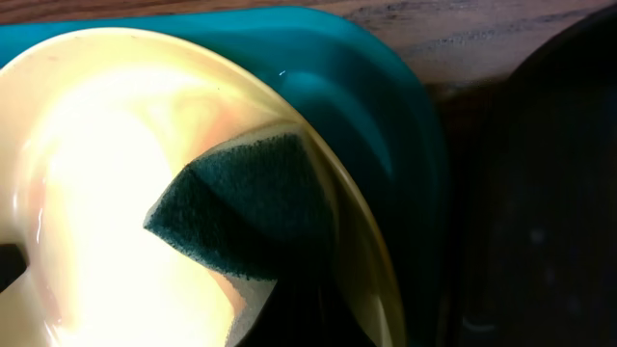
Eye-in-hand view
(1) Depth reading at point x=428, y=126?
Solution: 79 mm
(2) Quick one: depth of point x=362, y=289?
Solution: 97 mm
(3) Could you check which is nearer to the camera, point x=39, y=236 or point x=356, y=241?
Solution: Point x=356, y=241
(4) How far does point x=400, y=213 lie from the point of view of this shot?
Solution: 92 mm
